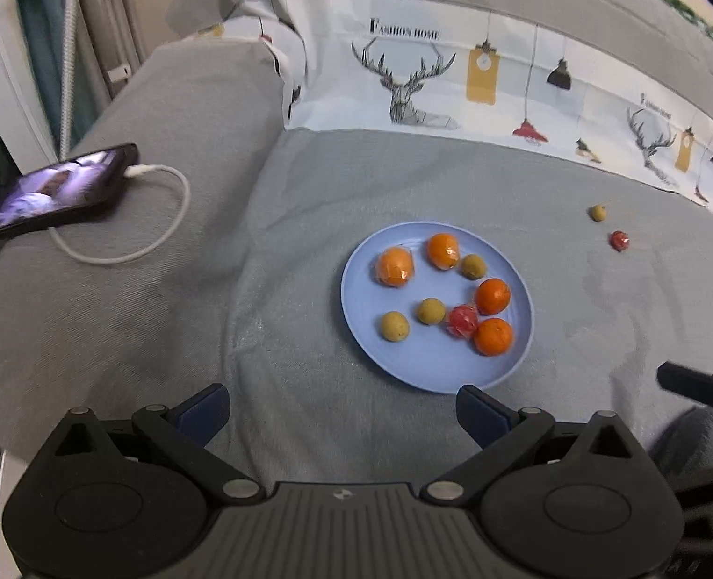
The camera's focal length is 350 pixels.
Q: closer one? the spot at pixel (x=612, y=137) / the spot at pixel (x=329, y=310)
A: the spot at pixel (x=329, y=310)
Q: how far away is the spot at pixel (x=248, y=288) from the camera in this shot
A: ~0.346 metres
Q: i need the depth for the spot at pixel (x=161, y=123)
A: ~0.258 metres
Q: what is the distance from camera to the spot at pixel (x=426, y=291) minus the distance to the spot at pixel (x=384, y=446)
A: ~0.085 metres
